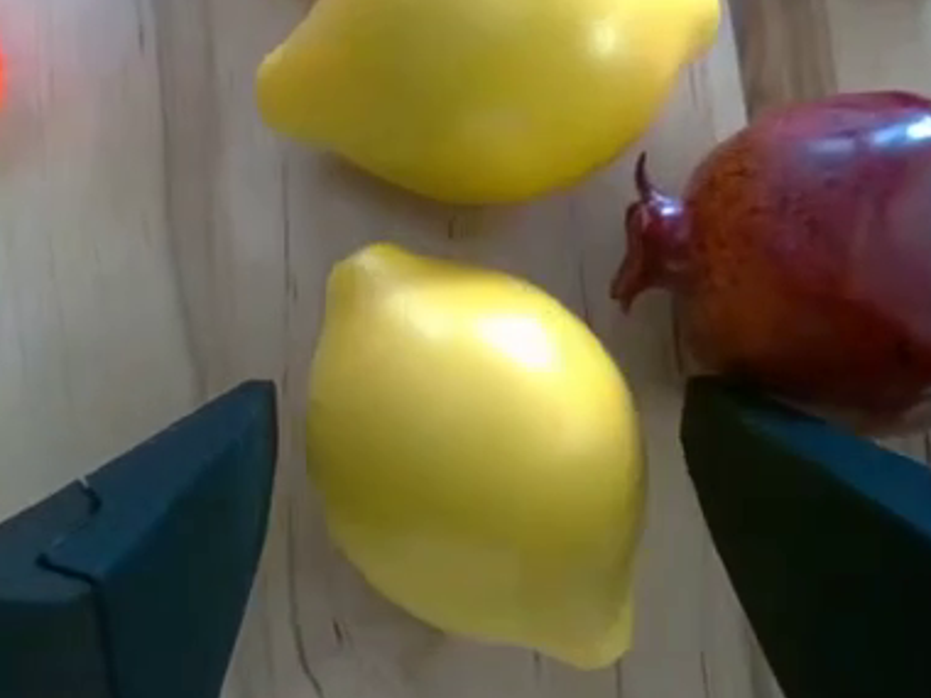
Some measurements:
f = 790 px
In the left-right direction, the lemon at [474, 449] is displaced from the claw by 0.4 centimeters to the left.
